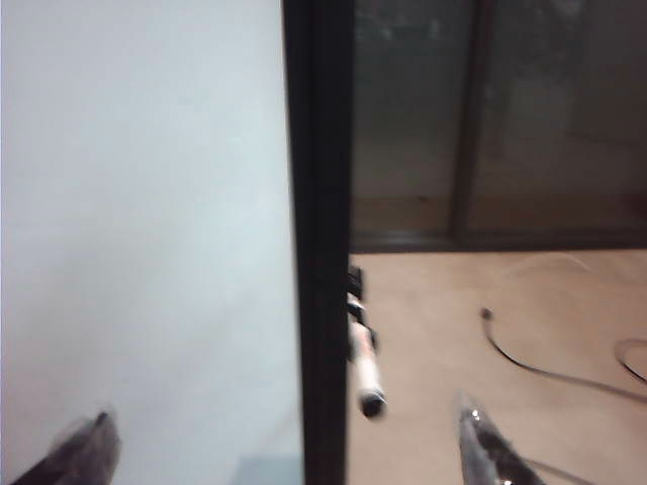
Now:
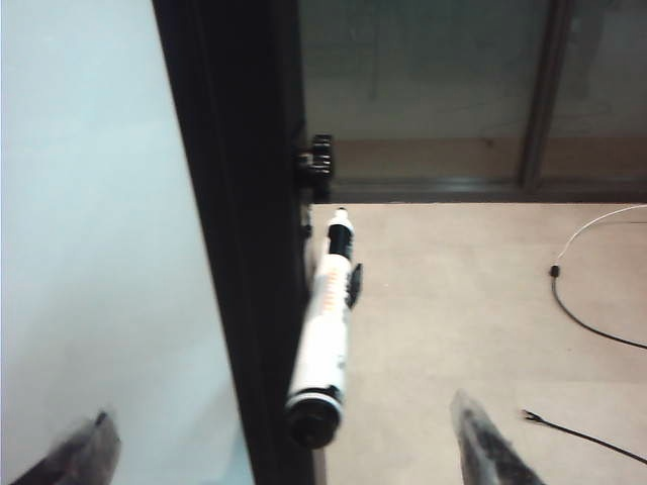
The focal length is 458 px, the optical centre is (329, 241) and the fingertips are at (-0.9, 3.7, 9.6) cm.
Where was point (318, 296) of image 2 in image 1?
[356, 346]
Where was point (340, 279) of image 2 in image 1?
[366, 337]
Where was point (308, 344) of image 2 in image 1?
[360, 370]
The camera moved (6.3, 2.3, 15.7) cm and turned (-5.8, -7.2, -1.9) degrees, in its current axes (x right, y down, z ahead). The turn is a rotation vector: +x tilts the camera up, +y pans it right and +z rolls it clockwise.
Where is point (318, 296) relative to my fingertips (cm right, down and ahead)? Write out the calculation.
Same point in image 1: (356, 346)
Lens distortion: small
With the camera's turn undone = (356, 346) rotated by (5.8, 7.2, 1.9) degrees = (411, 301)
Parallax in x = 411 − 318 = 93 px
Pixels from centre = 411 − 329 = 82 px
Depth = (focal length × move right − pixels from centre × move ahead) ÷ parallax = (458 × 6.3 − 82 × 15.7) ÷ 93 = (2885.4 − 1287.4) ÷ 93 = 1598 ÷ 93 = 17.2 cm
Right of the camera = (x − centre x) × depth ÷ focal length = (318 − 329) × 17.2 ÷ 458 = -0.4 cm
Down from the camera = (y − centre y) × depth ÷ focal length = (296 − 241) × 17.2 ÷ 458 = 2.1 cm
Offset = (right, down, depth) − fingertips = (-0.4, 2.1, 17.2) − (-0.9, 3.7, 9.6) = (0.5, -1.6, 7.6) cm
Between the fingers? no
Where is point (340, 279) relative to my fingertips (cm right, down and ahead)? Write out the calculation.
Same point in image 1: (366, 337)
Lens distortion: small
With the camera's turn undone = (366, 337) rotated by (5.8, 7.2, 1.9) degrees = (421, 293)
Parallax in x = 421 − 340 = 81 px
Pixels from centre = 421 − 329 = 92 px
Depth = (focal length × move right − pixels from centre × move ahead) ÷ parallax = (458 × 6.3 − 92 × 15.7) ÷ 81 = (2885.4 − 1444.4) ÷ 81 = 1441 ÷ 81 = 17.8 cm
Right of the camera = (x − centre x) × depth ÷ focal length = (340 − 329) × 17.8 ÷ 458 = 0.4 cm
Down from the camera = (y − centre y) × depth ÷ focal length = (279 − 241) × 17.8 ÷ 458 = 1.5 cm
Offset = (right, down, depth) − fingertips = (0.4, 1.5, 17.8) − (-0.9, 3.7, 9.6) = (1.3, -2.2, 8.2) cm
Between the fingers? no
